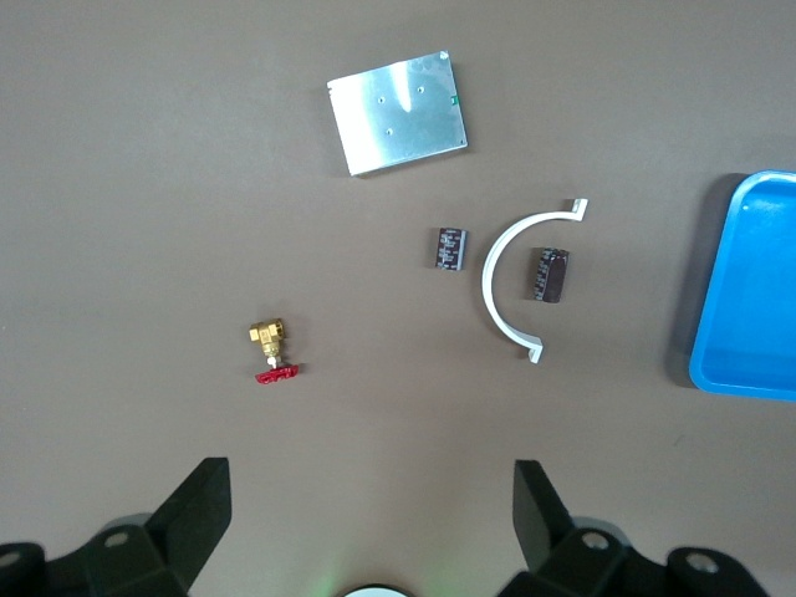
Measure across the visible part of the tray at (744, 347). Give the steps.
Actual span: about 25.0 cm
Edge pixels: (742, 183), (742, 394)
Apparent span = 394 - 183 = 211 px
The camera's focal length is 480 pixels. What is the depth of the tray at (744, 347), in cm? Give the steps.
Distance from the camera = focal length * actual span / apparent span = 480 * 25.0 / 211 = 56.9 cm
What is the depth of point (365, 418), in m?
0.628
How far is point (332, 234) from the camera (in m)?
0.576
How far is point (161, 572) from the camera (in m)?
0.087
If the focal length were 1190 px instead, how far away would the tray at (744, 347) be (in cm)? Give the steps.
Distance from the camera = focal length * actual span / apparent span = 1190 * 25.0 / 211 = 141.0 cm
